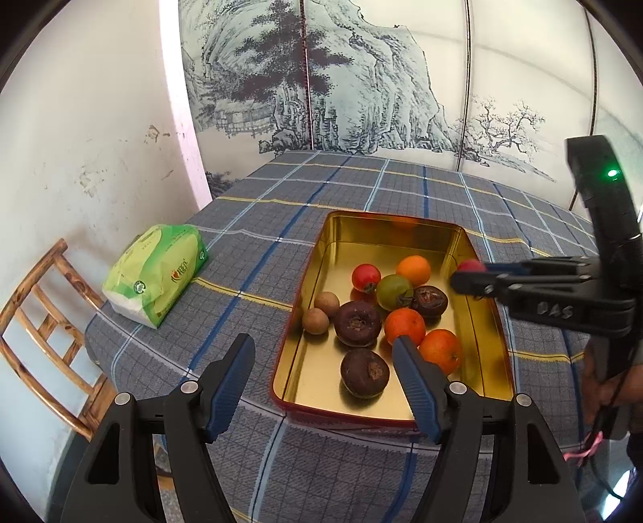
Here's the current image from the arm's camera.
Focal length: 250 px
**Question:** distance from camera to the spot at pixel (x=220, y=309) in m? Round it.
**Answer:** The z-distance from the camera to the spot at pixel (x=220, y=309) is 0.26 meters.

**Question:** Calculate the distance from the spot at pixel (x=220, y=438) to the spot at pixel (x=308, y=221). Answer in m. Round it.
**Answer:** The Euclidean distance from the spot at pixel (x=220, y=438) to the spot at pixel (x=308, y=221) measures 0.32 meters.

**Question:** Camera distance of the spot at pixel (x=528, y=294) in m? Round it.
**Answer:** Measured from the camera, the spot at pixel (x=528, y=294) is 0.10 meters away.

